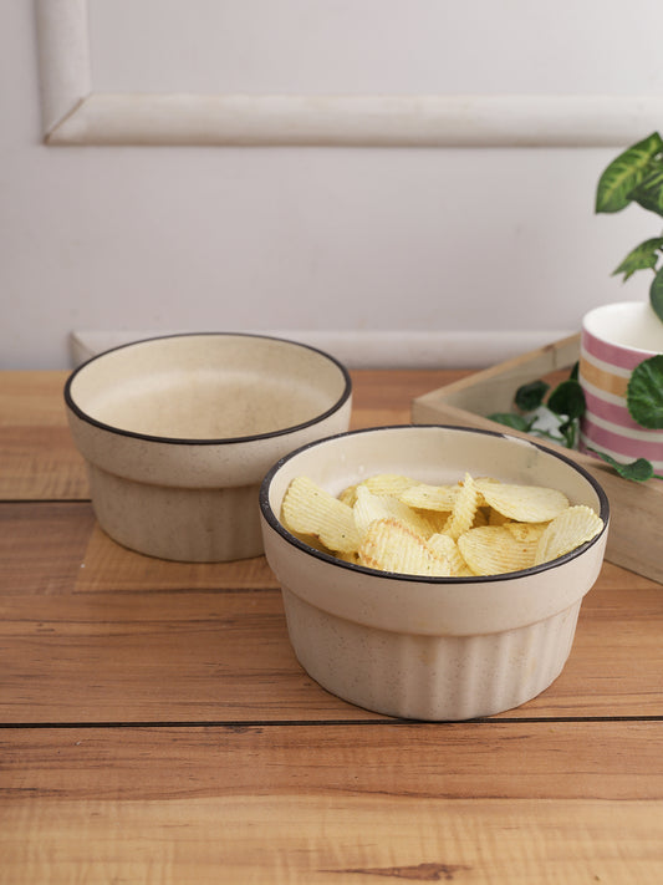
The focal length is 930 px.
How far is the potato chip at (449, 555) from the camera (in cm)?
52.1
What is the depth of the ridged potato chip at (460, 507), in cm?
54.2
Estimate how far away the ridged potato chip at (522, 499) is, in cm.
54.3
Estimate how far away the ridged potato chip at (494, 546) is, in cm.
51.3
